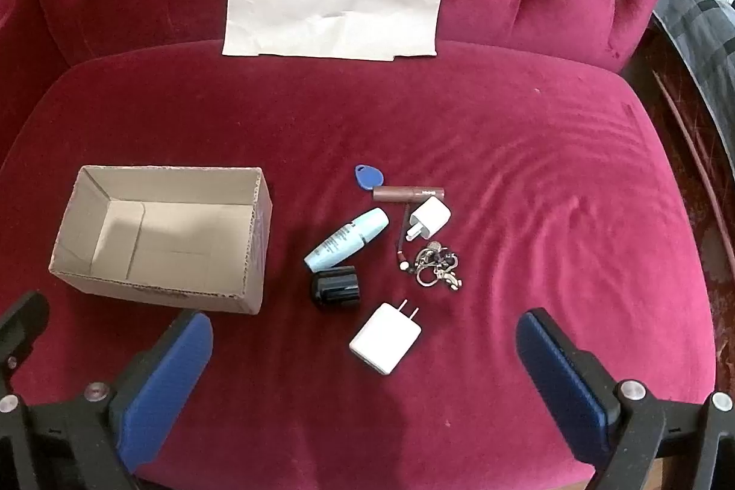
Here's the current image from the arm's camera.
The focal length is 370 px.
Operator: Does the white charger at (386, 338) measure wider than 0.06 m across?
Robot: no
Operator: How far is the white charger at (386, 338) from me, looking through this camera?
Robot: 301 mm
